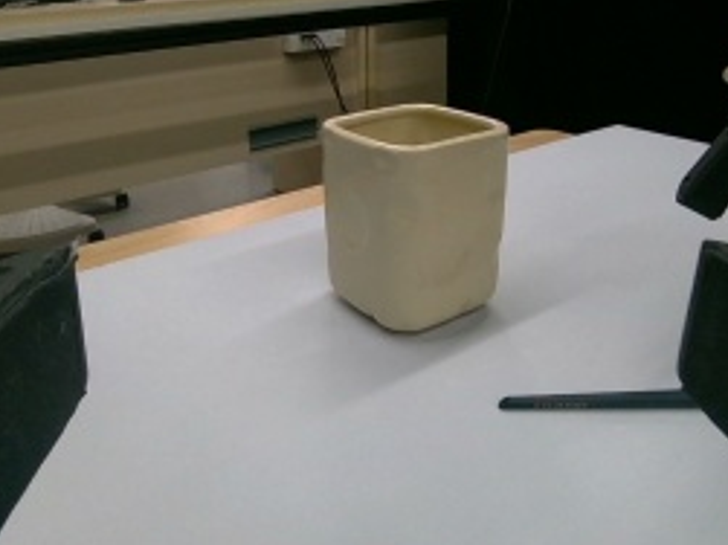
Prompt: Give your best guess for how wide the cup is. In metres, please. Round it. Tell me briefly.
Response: The width of the cup is 0.10 m.

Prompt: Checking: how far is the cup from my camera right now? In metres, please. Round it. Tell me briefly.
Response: The cup is at a depth of 0.30 m.

